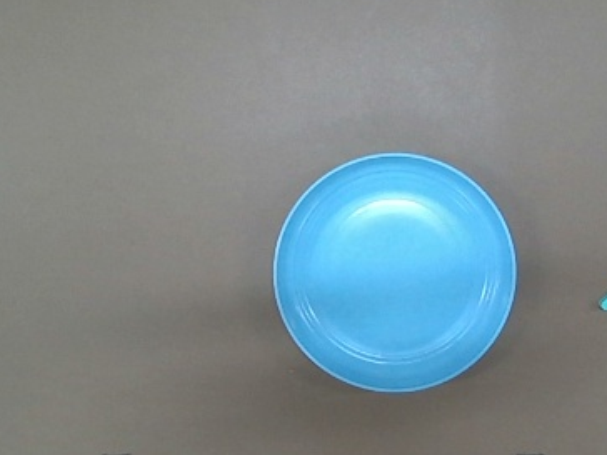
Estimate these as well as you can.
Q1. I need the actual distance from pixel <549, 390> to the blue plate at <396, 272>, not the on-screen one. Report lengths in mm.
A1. 170 millimeters

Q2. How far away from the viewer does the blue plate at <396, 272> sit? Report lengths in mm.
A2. 537 millimeters

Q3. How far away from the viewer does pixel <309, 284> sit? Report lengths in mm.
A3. 539 millimeters

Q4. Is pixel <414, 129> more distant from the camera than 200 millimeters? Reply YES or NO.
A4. YES

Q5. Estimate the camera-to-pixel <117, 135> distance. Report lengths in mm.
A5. 559 millimeters

